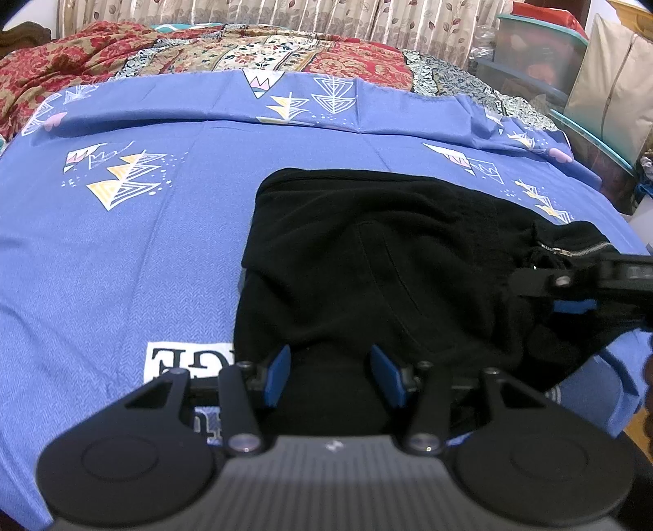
What's the distance to point (349,447) from the camera position? Give it in centimeters. Roughly is fine.
Answer: 6 centimeters
What's the distance to point (89,143) from the camera position? Give it in centimeters. Roughly is fine.
Answer: 35 centimeters
What's the distance to point (287,442) from the camera position? Give it in centimeters. Roughly is fine.
Answer: 6 centimeters
